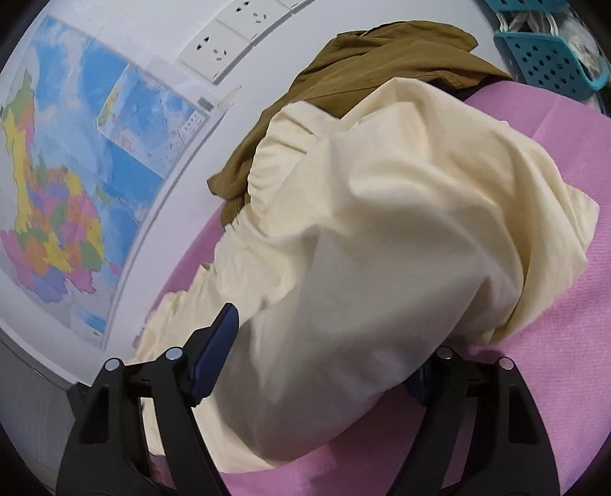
the spot at (x=416, y=376) depth estimate: 7 centimetres
the spot at (x=110, y=193) camera depth: 33 centimetres
estimated 3D distance, the spot at (x=180, y=213) to the spot at (x=203, y=221): 5 centimetres
depth to the spot at (x=118, y=320): 54 centimetres
